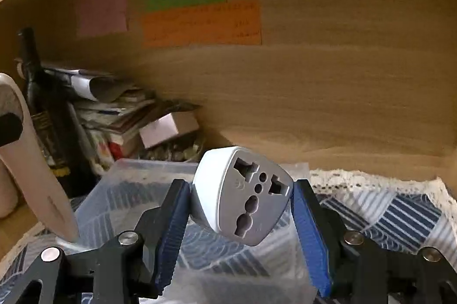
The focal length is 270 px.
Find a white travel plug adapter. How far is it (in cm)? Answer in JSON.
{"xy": [242, 204], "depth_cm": 10.4}
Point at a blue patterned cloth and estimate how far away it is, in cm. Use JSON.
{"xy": [386, 217], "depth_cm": 29.8}
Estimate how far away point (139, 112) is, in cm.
41.0
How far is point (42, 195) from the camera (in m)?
0.158
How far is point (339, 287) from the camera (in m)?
0.061
